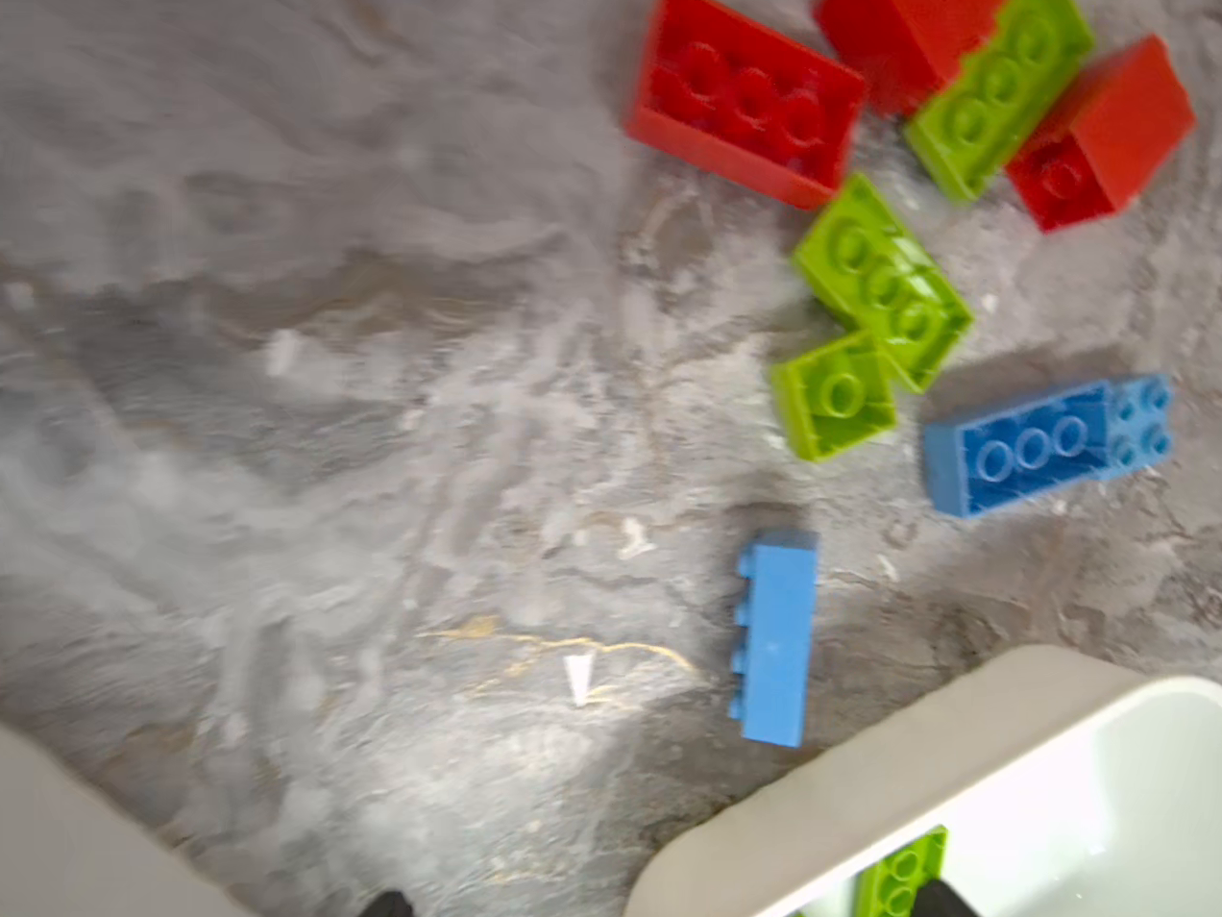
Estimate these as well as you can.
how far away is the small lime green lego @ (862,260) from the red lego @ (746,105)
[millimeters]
58 millimeters

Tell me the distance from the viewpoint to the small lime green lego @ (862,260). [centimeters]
21.4 centimeters

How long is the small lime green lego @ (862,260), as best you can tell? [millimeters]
64 millimeters

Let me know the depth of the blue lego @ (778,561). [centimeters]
20.6 centimeters

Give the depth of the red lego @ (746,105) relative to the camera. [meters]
0.187 meters

